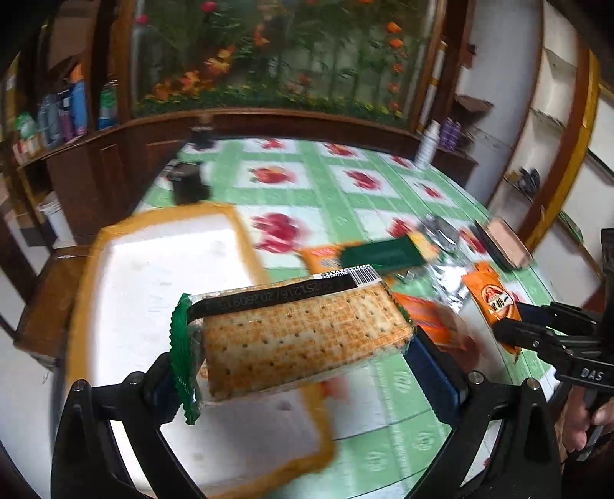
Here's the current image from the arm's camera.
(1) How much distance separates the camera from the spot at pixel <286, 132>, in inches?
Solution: 47.0 in
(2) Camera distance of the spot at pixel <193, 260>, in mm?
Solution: 260 mm
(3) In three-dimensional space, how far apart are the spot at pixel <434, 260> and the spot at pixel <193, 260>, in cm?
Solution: 30.1 cm
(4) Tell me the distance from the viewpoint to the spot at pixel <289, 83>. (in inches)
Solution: 42.0 in
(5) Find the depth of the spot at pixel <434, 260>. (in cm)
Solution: 27.1 cm
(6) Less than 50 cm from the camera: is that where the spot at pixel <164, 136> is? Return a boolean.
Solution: false
